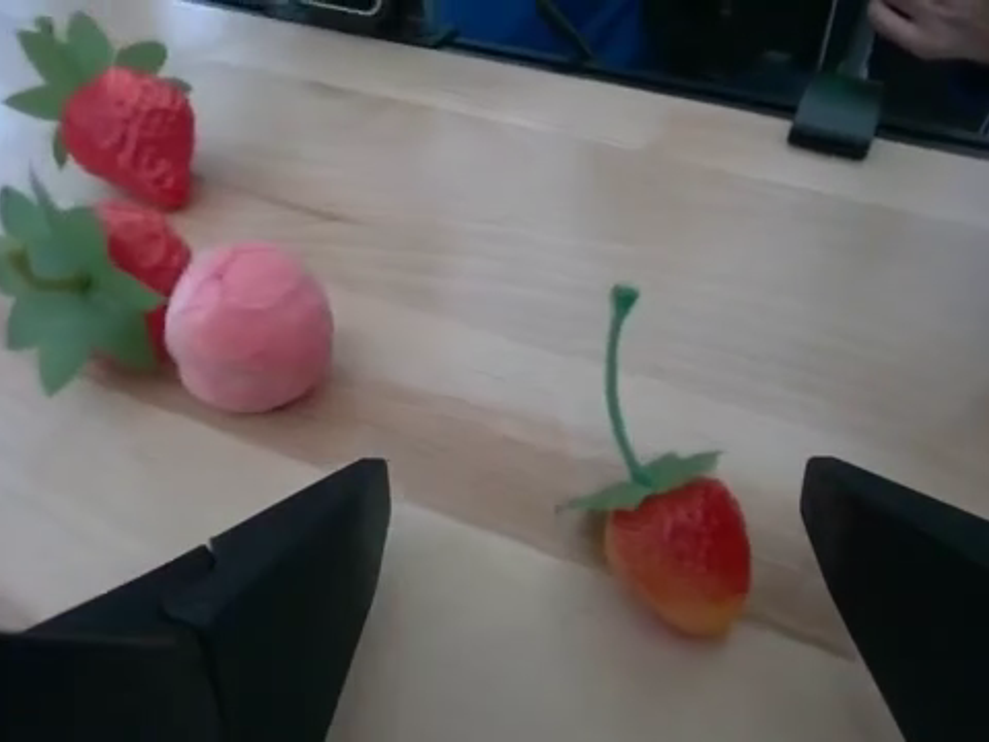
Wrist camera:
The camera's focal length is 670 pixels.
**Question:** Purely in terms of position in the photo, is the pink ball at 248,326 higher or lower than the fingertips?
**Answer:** higher

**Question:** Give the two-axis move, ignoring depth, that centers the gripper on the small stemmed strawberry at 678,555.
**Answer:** right: 0.4 inches, down: 0.2 inches

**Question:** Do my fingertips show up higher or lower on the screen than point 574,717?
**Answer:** higher

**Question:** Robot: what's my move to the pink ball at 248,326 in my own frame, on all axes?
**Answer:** left: 2.5 inches, up: 0.9 inches, forward: 0.9 inches

